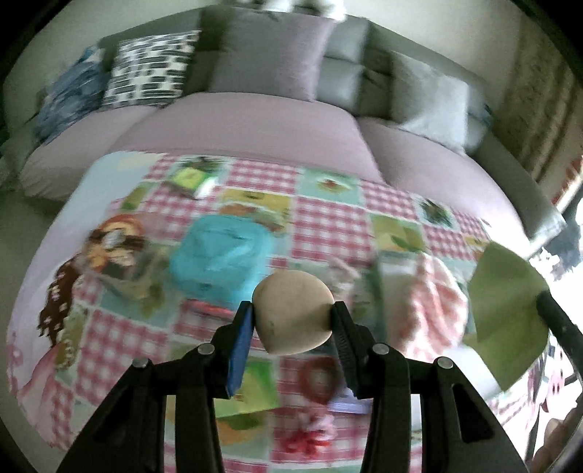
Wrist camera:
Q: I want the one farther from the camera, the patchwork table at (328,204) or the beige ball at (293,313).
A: The patchwork table.
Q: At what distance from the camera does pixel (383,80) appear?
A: 70.4 centimeters.
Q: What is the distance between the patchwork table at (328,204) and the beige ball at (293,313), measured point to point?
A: 28.2 centimeters.
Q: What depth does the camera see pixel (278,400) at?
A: 19.1 centimeters.
